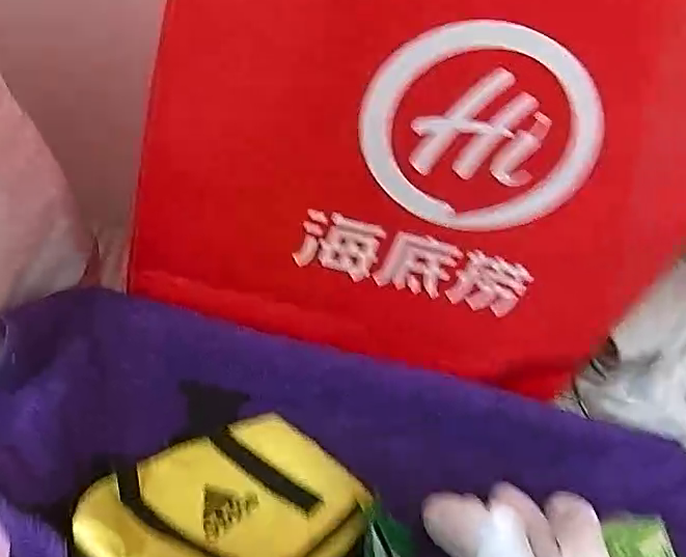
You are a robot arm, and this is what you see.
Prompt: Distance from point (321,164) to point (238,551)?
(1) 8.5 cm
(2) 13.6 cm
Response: 2

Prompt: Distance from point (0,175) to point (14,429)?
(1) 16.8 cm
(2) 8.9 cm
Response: 2

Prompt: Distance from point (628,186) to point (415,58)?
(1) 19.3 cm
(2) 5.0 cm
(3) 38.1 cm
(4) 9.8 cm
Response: 4

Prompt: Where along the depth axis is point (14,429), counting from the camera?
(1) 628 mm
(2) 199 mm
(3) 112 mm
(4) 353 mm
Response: 2

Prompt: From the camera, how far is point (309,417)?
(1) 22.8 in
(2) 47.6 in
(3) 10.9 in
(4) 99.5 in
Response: 3

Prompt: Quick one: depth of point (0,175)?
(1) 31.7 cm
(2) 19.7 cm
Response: 2

